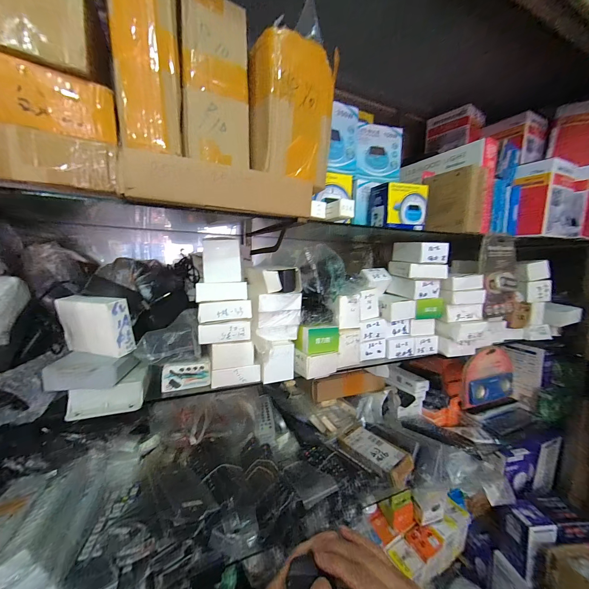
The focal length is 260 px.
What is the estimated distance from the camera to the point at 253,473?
0.460 metres

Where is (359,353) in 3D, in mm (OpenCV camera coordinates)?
(134, 120, 536)

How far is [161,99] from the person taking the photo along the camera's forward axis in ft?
1.062

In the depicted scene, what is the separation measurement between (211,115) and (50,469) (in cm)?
62.2

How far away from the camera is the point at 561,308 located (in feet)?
2.453

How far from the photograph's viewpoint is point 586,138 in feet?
2.264

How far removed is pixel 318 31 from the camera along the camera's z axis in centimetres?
38.6

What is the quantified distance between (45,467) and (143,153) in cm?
52.7

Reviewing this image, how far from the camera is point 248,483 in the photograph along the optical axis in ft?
1.421

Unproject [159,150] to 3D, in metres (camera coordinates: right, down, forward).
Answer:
(-0.170, -0.181, 0.328)

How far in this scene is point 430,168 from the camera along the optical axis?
26.12 inches

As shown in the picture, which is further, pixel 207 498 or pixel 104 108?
pixel 207 498

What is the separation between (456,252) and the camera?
70.1 centimetres

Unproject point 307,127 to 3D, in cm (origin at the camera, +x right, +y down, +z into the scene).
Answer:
(1.9, -24.7, 38.4)

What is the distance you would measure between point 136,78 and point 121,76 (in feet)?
0.050

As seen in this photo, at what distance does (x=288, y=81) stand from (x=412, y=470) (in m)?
0.708

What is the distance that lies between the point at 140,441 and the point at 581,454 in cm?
120.0

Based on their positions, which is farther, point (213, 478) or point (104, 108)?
point (213, 478)

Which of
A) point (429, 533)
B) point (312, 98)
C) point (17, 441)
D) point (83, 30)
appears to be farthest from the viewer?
point (429, 533)

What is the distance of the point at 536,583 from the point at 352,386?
709 millimetres

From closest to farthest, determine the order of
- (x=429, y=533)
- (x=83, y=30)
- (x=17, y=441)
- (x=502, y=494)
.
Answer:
(x=83, y=30), (x=17, y=441), (x=502, y=494), (x=429, y=533)

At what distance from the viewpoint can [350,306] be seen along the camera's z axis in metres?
0.509

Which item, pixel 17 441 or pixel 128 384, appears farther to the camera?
pixel 17 441
